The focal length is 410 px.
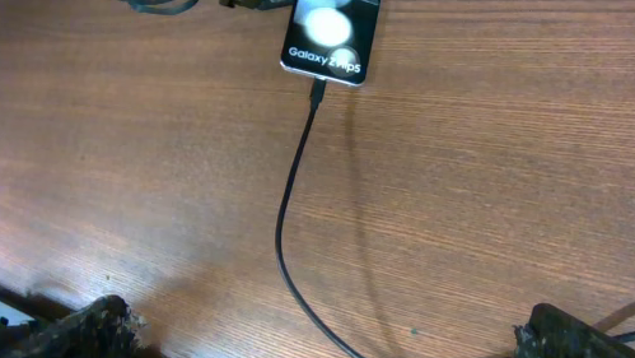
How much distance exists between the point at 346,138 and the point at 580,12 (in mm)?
192

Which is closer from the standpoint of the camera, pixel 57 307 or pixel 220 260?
pixel 220 260

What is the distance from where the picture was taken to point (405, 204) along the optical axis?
30.2cm

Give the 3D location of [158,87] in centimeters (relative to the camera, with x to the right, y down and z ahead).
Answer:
(-17.4, -10.0, 45.4)

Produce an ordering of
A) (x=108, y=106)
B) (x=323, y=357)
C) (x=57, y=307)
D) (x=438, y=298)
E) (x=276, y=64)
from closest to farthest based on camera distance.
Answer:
(x=438, y=298) → (x=323, y=357) → (x=276, y=64) → (x=57, y=307) → (x=108, y=106)

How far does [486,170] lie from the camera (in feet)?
0.93

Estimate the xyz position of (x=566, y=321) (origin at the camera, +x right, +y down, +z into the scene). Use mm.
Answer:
(50, 28, 81)

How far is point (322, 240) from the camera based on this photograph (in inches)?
12.73

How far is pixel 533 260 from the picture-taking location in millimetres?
258

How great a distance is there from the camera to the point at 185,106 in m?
0.43

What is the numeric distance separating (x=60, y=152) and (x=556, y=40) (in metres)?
0.53

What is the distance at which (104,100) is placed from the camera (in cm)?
48.9

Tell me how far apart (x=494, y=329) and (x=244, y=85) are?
295mm

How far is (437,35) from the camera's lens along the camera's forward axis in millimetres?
325

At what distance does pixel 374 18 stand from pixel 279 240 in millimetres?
203

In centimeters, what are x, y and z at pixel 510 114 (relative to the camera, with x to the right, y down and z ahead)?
(13.7, -4.6, 28.5)

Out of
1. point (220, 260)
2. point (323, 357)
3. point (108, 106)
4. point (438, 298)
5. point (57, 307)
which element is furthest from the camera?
point (108, 106)

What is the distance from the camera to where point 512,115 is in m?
0.28

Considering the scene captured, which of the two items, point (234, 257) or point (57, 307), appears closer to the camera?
point (234, 257)

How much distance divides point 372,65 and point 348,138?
66 mm

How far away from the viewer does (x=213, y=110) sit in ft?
1.34

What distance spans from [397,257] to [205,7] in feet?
1.14

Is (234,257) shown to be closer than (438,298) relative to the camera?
No
